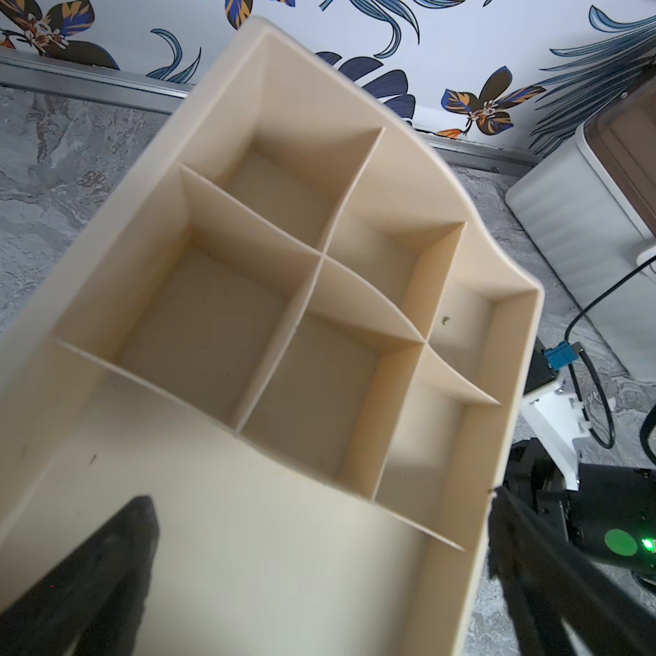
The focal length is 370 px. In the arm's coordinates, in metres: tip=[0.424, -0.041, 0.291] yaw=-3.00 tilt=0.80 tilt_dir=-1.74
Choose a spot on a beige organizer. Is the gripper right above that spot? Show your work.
Beige organizer: at (372, 345)
Going straight down, the gripper lands at: (287, 487)
Error right in the picture: about 0.034 m
Error up in the picture: about 0.053 m
Picture right, in the arm's axes = (cos(yaw), sin(yaw)) = (cos(-3.00), sin(-3.00)) = (-0.990, -0.141)
Picture up, in the arm's axes = (-sin(yaw), cos(yaw)) = (0.141, -0.990)
Move = error right * picture right + error up * picture up = 0.034 * (-0.990, -0.141) + 0.053 * (0.141, -0.990) = (-0.026, -0.057) m
New position = tip + move = (0.424, -0.041) + (-0.026, -0.057) = (0.398, -0.098) m
Distance to move = sqrt((-0.026)^2 + (-0.057)^2) = 0.063 m
Lined up (within 0.02 m)? 0.063 >= 0.02, so no
